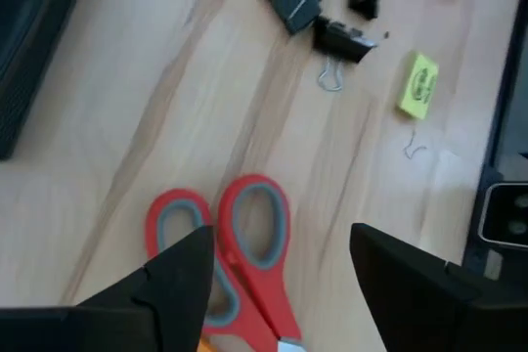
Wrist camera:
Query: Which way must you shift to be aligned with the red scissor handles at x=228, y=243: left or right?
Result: left
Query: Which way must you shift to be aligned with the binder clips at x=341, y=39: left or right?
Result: right
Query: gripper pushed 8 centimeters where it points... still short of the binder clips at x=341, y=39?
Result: Yes.
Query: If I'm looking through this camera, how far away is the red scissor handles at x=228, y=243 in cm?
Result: 16.0
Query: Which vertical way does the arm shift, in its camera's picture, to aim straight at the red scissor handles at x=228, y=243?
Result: down
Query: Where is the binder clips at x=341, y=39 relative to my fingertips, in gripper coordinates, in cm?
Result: right 4.5, then up 7.0, then forward 11.6
